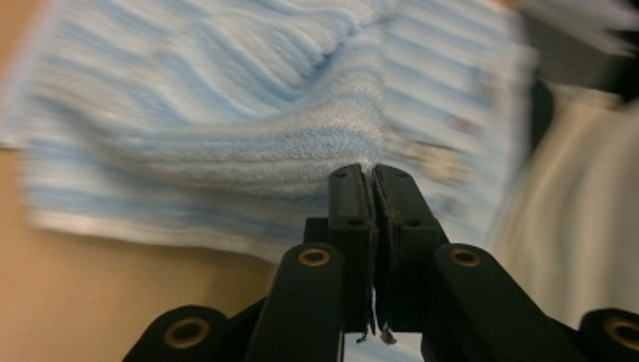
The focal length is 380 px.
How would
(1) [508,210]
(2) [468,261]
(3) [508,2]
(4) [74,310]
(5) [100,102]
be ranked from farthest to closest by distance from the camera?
(3) [508,2] > (1) [508,210] > (5) [100,102] > (4) [74,310] > (2) [468,261]

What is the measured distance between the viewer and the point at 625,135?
236mm

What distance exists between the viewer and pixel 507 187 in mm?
220

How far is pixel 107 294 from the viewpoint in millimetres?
166

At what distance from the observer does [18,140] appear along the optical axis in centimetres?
18.4

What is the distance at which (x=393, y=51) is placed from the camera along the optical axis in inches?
9.09

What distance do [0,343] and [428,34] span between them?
0.267m

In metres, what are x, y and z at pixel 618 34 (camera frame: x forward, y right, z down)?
(0.290, 0.236, -0.116)

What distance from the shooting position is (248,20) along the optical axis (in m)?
0.215

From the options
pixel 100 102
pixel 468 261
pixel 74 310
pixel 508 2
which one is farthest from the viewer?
pixel 508 2

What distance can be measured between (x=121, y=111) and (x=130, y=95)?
10 millimetres

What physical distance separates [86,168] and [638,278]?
0.946 ft

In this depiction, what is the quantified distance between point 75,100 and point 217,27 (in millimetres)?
80

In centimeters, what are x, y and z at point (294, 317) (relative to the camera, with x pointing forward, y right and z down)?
(5.8, -0.4, 2.1)

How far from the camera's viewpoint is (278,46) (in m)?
0.208

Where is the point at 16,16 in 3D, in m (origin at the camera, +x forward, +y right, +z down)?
(0.208, -0.162, -0.088)

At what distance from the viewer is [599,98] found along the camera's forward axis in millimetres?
256

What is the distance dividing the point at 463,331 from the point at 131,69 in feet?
0.670

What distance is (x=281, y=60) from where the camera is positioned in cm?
20.6

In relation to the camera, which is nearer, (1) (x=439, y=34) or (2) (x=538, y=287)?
(2) (x=538, y=287)

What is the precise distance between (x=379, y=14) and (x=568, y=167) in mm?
151

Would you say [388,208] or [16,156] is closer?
[388,208]
